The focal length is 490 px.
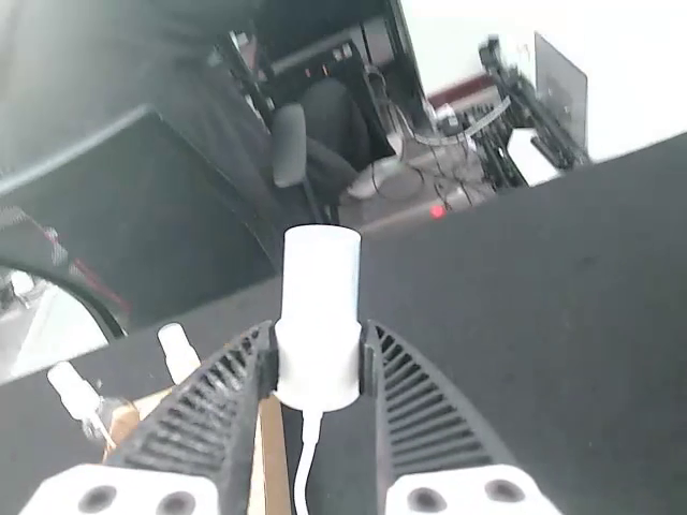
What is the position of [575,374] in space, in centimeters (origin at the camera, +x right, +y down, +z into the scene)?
(17.9, 9.2, 36.6)

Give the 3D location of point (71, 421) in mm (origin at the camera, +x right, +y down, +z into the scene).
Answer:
(-298, 191, 550)

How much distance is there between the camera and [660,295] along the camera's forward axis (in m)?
0.38

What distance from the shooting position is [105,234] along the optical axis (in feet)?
2.46

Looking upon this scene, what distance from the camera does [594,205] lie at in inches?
17.53

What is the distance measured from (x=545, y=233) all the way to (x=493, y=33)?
1.43 meters

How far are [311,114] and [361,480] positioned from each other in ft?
3.22

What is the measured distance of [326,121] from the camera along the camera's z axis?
3.989 ft

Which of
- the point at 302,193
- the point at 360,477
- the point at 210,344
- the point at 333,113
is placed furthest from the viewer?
the point at 333,113

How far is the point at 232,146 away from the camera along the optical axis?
817 millimetres

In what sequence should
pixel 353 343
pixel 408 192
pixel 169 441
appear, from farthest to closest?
1. pixel 408 192
2. pixel 353 343
3. pixel 169 441

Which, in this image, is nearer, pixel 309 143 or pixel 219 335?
pixel 219 335

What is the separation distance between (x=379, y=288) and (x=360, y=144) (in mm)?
931

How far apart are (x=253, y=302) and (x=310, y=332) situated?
433 mm

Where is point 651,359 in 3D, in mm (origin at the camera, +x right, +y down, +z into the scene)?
(227, 78, 352)

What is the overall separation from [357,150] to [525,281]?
0.98 metres

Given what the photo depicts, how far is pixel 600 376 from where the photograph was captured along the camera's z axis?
0.36 metres

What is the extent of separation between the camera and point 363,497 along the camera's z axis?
37.3 centimetres

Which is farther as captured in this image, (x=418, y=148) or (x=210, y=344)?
(x=418, y=148)

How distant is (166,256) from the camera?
2.667 feet

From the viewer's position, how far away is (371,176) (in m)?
1.65

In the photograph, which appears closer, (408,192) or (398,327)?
(398,327)

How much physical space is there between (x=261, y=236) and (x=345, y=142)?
0.54 metres
